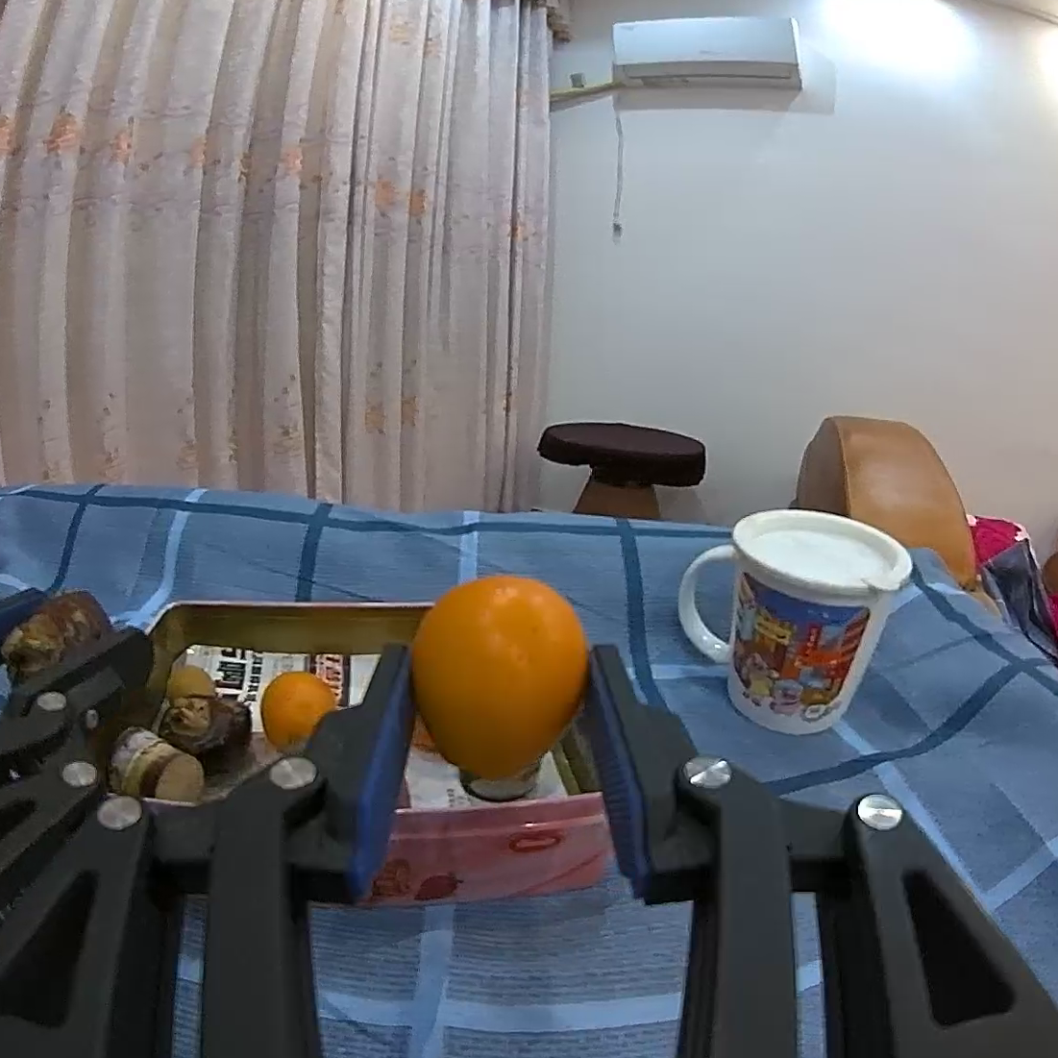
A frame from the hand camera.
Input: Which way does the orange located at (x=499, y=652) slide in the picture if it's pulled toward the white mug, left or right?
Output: right
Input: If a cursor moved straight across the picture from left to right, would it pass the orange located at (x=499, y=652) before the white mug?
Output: yes
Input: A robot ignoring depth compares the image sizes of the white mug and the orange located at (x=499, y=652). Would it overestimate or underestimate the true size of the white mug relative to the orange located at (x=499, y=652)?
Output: underestimate
